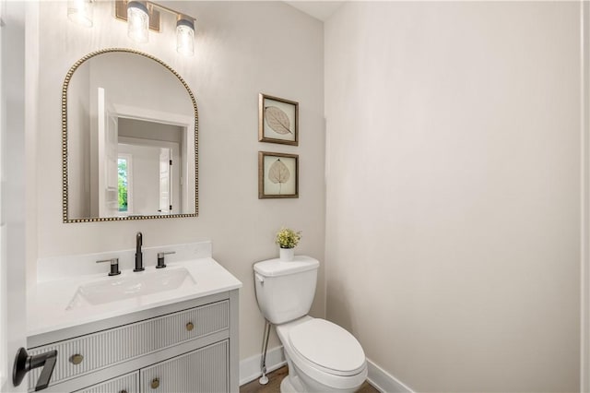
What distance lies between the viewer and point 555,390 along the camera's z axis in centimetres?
102

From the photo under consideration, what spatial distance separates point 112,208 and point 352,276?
1537 millimetres

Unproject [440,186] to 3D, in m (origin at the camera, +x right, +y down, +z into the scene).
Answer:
(0.76, -0.05, 1.37)

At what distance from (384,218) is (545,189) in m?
0.76

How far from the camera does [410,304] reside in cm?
152

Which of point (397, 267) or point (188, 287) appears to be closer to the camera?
point (188, 287)

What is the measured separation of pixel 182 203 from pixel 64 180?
0.53 meters

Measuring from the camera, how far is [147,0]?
140 cm

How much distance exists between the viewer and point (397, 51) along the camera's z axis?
157cm

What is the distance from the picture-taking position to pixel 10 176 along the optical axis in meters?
0.48

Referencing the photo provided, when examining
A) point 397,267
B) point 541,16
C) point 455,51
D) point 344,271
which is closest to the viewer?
point 541,16

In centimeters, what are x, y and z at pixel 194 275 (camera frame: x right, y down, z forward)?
(-49, 39, 129)

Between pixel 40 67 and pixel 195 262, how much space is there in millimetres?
1170

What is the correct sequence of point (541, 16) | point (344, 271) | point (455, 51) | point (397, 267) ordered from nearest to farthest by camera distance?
1. point (541, 16)
2. point (455, 51)
3. point (397, 267)
4. point (344, 271)

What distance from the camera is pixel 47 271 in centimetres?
120

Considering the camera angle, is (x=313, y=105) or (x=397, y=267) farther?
(x=313, y=105)

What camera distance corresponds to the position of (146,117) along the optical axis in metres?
1.43

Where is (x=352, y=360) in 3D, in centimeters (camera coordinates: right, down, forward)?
(28, 79, 127)

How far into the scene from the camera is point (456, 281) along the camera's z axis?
4.33 feet

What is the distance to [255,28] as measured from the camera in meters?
1.78

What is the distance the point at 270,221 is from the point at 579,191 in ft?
4.99

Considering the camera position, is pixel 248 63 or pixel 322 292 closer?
pixel 248 63

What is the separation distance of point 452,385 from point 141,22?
242 cm
